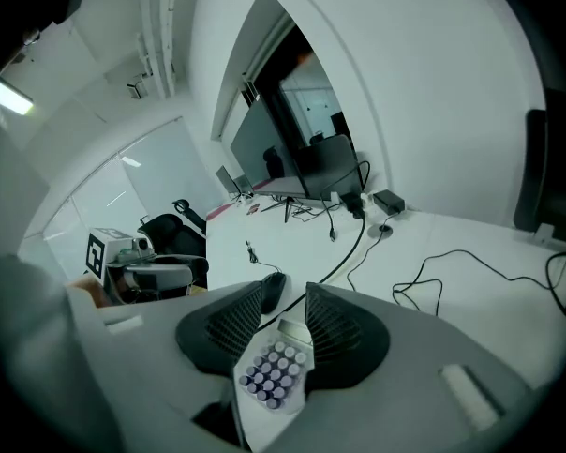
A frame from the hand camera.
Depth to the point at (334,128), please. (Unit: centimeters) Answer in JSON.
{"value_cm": 66.6}
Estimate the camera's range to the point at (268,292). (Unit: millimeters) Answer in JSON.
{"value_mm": 297}
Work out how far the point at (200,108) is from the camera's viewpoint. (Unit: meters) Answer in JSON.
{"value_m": 1.462}
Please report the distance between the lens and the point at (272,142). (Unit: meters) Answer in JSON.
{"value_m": 0.424}
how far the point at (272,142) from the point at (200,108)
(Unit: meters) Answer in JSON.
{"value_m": 2.091}
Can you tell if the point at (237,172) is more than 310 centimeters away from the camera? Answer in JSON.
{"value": false}
